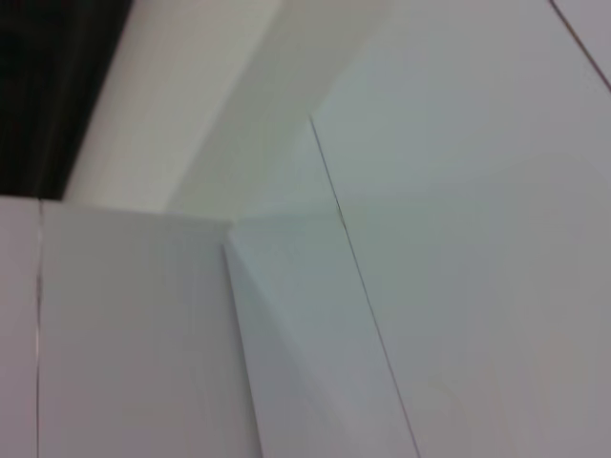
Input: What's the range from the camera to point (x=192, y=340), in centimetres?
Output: Maybe 96.7 cm.
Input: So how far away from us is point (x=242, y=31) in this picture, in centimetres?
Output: Depth: 125.0 cm.
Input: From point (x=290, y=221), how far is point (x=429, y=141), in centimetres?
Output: I get 31.0 cm.
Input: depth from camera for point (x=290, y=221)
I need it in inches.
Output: The depth is 35.9 in.
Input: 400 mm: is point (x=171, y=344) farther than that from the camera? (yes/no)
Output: yes
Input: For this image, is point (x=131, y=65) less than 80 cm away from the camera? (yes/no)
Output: no
